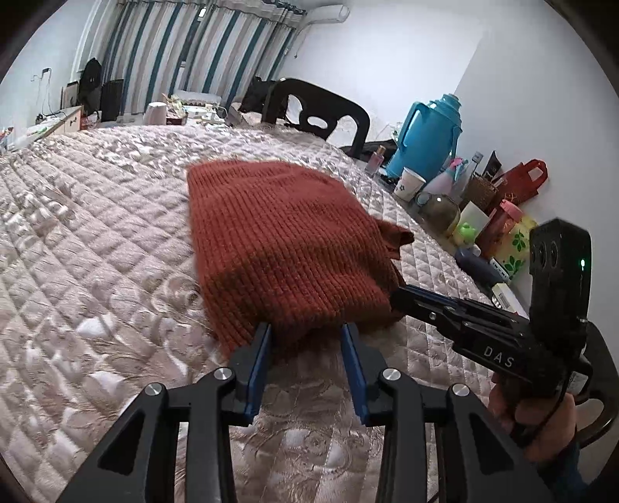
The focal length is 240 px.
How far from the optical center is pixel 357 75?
2026mm

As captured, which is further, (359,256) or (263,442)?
(359,256)

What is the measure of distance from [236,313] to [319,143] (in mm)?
593

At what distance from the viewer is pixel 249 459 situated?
0.309 feet

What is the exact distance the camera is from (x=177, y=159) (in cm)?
29.0

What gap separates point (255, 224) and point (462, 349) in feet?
0.50

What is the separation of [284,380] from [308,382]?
0.054 feet

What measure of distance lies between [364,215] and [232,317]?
0.13m

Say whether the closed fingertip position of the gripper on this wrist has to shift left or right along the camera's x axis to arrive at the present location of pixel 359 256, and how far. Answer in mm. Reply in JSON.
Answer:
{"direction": "right", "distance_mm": 38}

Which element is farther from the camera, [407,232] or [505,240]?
[505,240]

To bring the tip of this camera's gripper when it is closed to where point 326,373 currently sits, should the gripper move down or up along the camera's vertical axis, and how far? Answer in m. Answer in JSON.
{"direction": "down", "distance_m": 0.040}

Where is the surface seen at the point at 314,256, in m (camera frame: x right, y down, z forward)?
(0.006, -0.006, 0.144)

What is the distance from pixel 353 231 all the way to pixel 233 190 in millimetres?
96

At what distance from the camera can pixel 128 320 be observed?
0.396 ft

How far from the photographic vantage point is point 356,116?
683 mm

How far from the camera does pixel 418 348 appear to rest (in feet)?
0.67

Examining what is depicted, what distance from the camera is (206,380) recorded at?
0.230ft

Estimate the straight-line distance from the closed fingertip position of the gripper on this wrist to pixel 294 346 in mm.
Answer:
37

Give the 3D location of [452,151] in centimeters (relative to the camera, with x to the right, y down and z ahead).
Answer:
(44.5, -34.7, 55.6)

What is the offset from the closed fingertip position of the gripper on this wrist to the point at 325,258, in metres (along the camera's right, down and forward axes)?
(0.013, -0.040, 0.018)

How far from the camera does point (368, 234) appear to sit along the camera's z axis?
0.583ft

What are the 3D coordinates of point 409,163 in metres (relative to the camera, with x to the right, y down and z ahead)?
(0.312, -0.310, 0.618)

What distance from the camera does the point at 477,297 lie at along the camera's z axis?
332 mm

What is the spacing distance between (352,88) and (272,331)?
2.91 metres

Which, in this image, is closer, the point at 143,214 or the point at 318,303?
the point at 318,303

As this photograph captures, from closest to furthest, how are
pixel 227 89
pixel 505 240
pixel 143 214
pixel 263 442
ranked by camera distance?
pixel 263 442 → pixel 143 214 → pixel 505 240 → pixel 227 89

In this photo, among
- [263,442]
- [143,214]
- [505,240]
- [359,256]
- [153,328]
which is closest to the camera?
[263,442]
